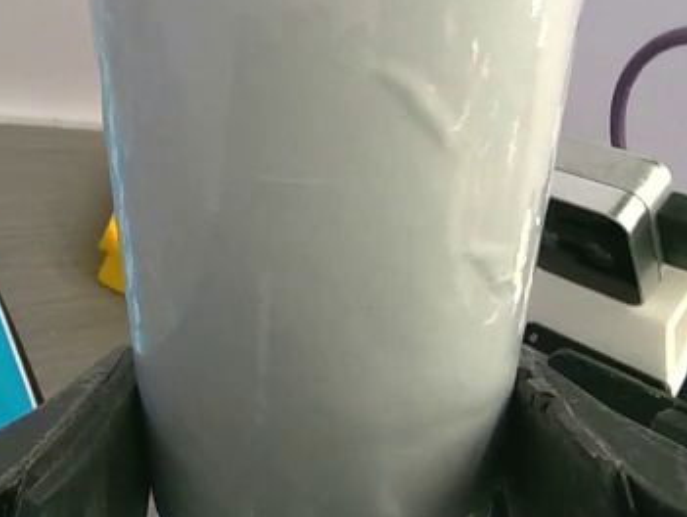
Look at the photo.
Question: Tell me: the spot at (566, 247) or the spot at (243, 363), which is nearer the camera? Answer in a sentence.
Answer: The nearer one is the spot at (243, 363).

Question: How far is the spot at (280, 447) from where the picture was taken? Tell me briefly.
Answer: 3.9 in or so.

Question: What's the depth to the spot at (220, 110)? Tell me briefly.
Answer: Close to 3.2 in.

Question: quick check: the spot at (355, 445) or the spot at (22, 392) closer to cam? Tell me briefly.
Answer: Closer: the spot at (355, 445)

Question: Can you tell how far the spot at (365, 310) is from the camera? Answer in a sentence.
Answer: That's 3.5 in.

